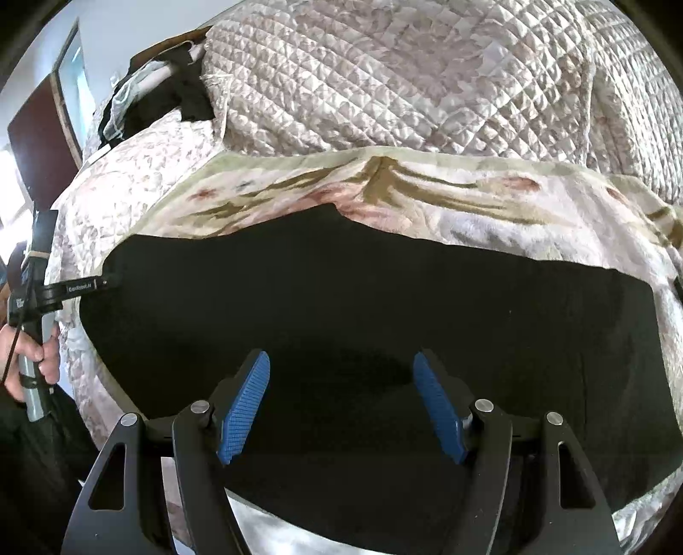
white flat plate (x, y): White flat plate not visible
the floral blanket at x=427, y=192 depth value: 28.4 centimetres
